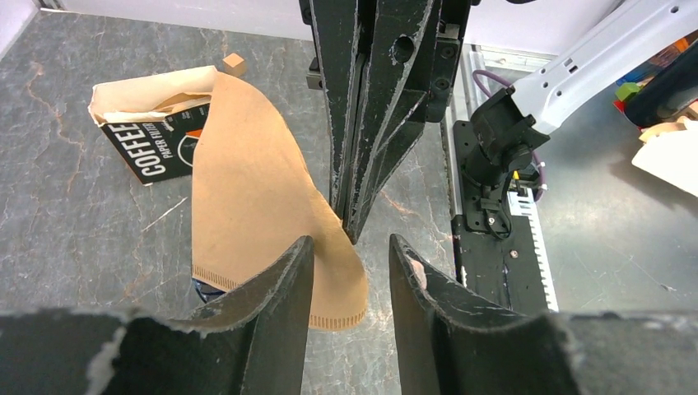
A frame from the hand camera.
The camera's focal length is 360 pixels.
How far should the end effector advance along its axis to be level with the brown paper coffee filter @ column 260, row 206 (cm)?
2.6 centimeters forward.
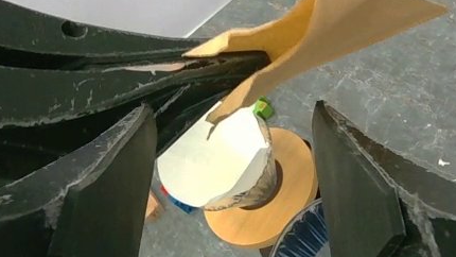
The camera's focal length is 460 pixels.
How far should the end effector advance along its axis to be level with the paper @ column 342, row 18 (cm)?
1.8 centimeters forward.
